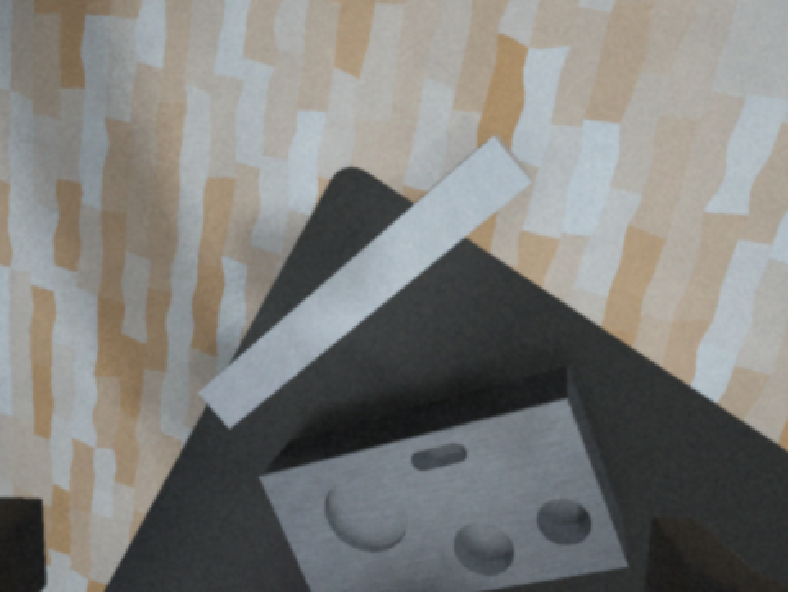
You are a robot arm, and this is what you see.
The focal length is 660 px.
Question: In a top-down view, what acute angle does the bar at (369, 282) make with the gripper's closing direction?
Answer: approximately 44 deg

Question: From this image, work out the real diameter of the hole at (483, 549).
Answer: approximately 2.8 cm

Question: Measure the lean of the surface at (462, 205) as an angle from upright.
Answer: approximately 90 deg

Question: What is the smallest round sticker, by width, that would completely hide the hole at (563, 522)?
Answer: approximately 2.3 cm

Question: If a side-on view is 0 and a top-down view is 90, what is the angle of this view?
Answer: approximately 68 deg

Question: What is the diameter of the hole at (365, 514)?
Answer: approximately 4.1 cm

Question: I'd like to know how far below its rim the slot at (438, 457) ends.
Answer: approximately 1.1 cm

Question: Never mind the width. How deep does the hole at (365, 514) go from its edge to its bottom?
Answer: approximately 0.5 cm

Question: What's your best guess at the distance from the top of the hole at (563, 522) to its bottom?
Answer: approximately 1.5 cm

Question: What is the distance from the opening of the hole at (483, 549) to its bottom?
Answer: approximately 1.1 cm

